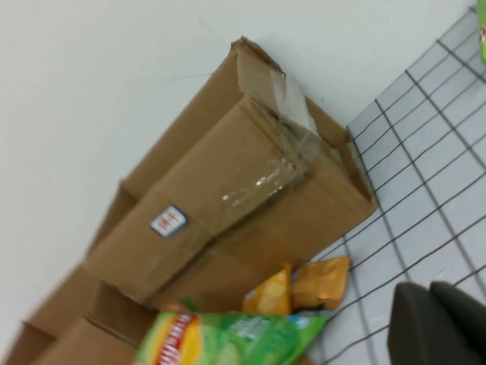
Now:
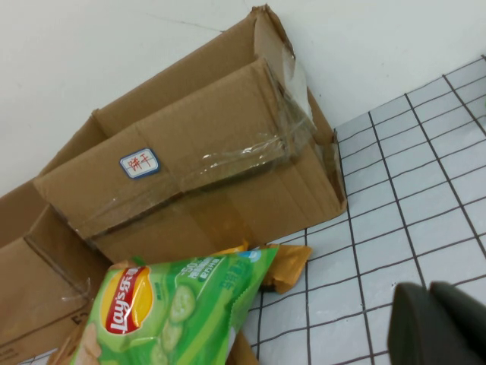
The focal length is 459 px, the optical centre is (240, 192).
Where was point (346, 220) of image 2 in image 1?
[380, 216]
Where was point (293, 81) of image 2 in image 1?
[287, 101]
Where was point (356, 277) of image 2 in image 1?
[403, 273]
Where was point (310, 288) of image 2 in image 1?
[360, 296]
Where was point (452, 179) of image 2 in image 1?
[472, 146]
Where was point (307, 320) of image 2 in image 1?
[366, 329]
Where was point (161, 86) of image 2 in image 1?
[171, 139]
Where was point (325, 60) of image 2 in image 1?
[316, 65]
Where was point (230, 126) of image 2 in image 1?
[237, 164]
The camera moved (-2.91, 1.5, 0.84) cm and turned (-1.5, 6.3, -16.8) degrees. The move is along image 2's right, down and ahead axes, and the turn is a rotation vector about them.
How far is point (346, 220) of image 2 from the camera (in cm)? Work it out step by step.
Match in image 1: (380, 216)
Lens distortion: small
Without the rotation = (380, 216) rotated by (1.5, -6.3, 16.8) degrees = (316, 235)
Parallax in x = 316 − 346 = -30 px
Pixels from centre = 316 − 240 = 76 px
Depth = (focal length × move right − pixels from centre × move ahead) ÷ parallax = (459 × (-2.91) − 76 × 0.84) ÷ (-30) = (-1335.69 − 63.84) ÷ (-30) = -1399.53 ÷ (-30) = 46.7 cm
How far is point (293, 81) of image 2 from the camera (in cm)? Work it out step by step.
Match in image 1: (287, 101)
Lens distortion: small
Without the rotation = (287, 101) rotated by (1.5, -6.3, 16.8) degrees = (263, 100)
Parallax in x = 263 − 293 = -30 px
Pixels from centre = 263 − 240 = 23 px
Depth = (focal length × move right − pixels from centre × move ahead) ÷ parallax = (459 × (-2.91) − 23 × 0.84) ÷ (-30) = (-1335.69 − 19.32) ÷ (-30) = -1355.01 ÷ (-30) = 45.2 cm
